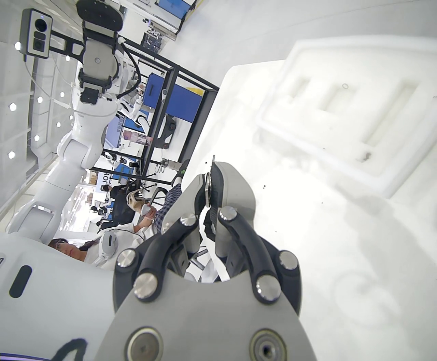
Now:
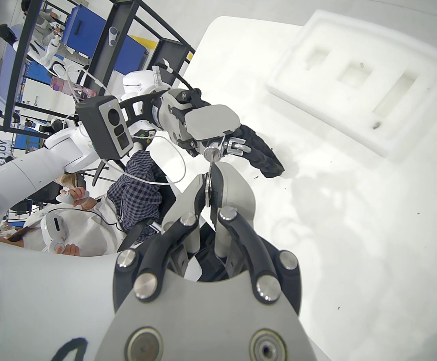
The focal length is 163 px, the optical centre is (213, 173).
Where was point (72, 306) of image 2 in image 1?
[70, 301]
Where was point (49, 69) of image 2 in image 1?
[135, 121]
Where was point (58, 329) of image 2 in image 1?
[54, 314]
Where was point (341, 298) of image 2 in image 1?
out of view
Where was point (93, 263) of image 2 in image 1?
[100, 274]
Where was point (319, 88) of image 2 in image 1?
[301, 120]
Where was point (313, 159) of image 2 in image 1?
[303, 199]
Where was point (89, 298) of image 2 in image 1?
[84, 300]
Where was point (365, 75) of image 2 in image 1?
[350, 97]
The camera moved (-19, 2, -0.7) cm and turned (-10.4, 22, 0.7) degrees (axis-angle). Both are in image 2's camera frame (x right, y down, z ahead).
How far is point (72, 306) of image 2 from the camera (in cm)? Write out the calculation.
In image 1: (70, 301)
Lens distortion: too large to triangulate
Depth ≈ 23.4 cm
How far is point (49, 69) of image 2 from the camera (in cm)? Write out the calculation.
In image 1: (135, 121)
Lens distortion: too large to triangulate
Depth ≈ 198.8 cm
